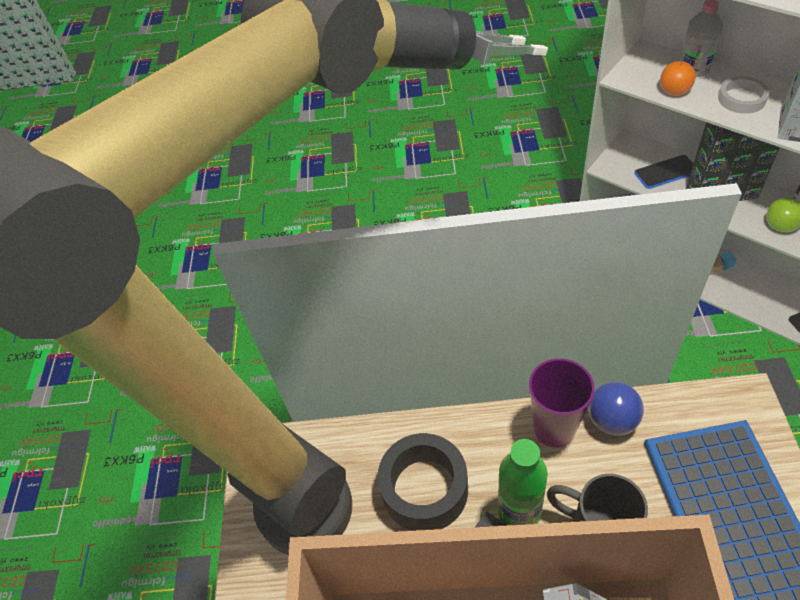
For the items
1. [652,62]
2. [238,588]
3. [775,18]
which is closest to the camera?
[238,588]

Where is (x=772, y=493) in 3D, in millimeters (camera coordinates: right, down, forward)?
(433, 225, 817)

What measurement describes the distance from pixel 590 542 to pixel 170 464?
1.332 m

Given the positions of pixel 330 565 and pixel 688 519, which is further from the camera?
pixel 330 565

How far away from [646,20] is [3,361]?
76.34 inches

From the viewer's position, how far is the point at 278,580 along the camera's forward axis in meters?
0.832

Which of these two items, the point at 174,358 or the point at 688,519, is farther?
the point at 688,519

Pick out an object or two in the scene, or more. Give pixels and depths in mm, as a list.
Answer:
- cup [559, 395]: 895 mm

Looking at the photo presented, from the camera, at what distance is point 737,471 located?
83.7 cm

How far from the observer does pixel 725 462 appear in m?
0.845

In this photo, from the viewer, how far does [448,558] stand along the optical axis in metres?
0.712

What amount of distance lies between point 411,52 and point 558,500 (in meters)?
0.524

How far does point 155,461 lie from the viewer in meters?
1.770

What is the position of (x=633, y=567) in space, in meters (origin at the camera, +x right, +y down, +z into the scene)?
(0.249, 0.285, 0.750)

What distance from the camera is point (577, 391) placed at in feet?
2.842

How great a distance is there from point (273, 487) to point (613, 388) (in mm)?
427

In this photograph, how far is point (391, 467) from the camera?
0.851 meters

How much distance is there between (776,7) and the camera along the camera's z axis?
126.3 cm
